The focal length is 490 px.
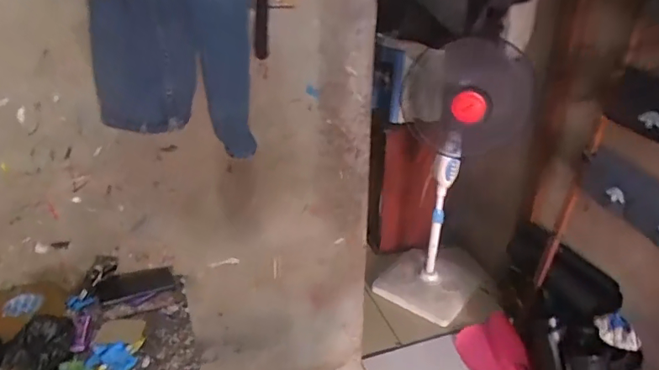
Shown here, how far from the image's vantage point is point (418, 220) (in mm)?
2107

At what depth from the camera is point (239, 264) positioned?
1.25m

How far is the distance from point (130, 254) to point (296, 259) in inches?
16.31

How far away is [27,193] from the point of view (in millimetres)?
1010

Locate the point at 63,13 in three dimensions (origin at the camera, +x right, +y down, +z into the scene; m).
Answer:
(-0.471, -0.303, 0.871)

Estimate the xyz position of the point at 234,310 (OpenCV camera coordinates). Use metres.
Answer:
(-0.256, 0.338, 1.321)

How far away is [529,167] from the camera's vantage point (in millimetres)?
1767

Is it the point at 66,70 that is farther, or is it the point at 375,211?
the point at 375,211

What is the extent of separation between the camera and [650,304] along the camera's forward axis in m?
1.59

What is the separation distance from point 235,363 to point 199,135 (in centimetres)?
72.9

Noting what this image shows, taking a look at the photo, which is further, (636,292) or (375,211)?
(375,211)

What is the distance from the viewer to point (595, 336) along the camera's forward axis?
143.9 cm

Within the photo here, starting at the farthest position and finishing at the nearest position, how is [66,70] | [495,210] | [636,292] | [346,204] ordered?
1. [495,210]
2. [636,292]
3. [346,204]
4. [66,70]

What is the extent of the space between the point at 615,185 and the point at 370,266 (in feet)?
3.80

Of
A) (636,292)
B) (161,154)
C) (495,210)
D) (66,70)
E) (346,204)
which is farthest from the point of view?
(495,210)

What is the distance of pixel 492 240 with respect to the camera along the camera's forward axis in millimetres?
1972

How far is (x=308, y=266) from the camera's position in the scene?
134.0cm

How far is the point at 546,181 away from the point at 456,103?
60.7 centimetres

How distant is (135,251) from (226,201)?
0.791 feet

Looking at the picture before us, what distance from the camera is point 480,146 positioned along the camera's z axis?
5.437ft

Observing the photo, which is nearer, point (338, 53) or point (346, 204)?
point (338, 53)

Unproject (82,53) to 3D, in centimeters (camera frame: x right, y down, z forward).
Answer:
(-46.2, -24.6, 92.0)

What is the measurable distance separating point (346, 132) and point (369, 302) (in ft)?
2.93
